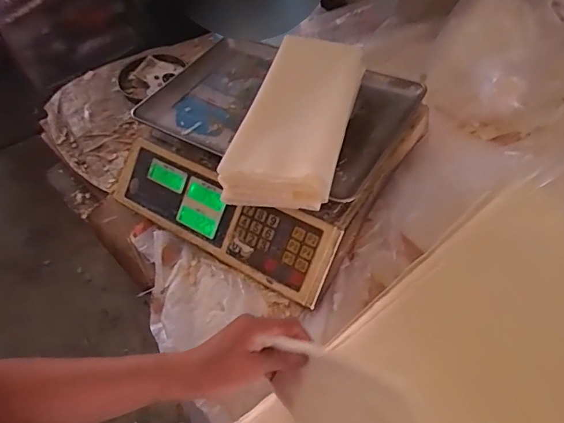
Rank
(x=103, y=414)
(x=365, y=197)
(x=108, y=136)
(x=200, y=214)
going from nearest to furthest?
1. (x=103, y=414)
2. (x=365, y=197)
3. (x=200, y=214)
4. (x=108, y=136)

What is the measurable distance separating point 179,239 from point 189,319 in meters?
0.121

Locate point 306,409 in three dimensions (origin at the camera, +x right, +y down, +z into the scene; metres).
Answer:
(0.022, 0.180, 0.390)

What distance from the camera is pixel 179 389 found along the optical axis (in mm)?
360

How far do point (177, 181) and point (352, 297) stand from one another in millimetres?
273

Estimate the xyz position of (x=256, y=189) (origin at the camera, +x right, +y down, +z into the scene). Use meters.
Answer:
(-0.026, -0.023, 0.451)

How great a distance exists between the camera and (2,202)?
51.63 inches

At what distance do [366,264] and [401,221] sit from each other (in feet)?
0.257

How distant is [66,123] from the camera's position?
31.08 inches

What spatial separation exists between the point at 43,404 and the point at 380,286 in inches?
14.06

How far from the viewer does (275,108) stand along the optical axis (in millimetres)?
479

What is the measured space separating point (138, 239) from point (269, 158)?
0.272 m

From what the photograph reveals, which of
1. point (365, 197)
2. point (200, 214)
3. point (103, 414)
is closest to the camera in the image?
point (103, 414)

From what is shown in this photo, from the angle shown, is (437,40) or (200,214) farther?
(437,40)

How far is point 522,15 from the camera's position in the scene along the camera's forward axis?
61.0 centimetres

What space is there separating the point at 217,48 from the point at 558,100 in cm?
54.0

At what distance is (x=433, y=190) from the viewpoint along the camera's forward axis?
576mm

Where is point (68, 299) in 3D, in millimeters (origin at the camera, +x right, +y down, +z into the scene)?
(-551, 226, 1101)

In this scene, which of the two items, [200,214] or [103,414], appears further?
[200,214]

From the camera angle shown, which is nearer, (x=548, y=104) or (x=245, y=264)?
(x=245, y=264)

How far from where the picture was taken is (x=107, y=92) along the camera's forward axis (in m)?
0.840

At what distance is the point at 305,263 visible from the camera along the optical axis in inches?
19.25

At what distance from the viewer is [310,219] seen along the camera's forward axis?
19.19 inches
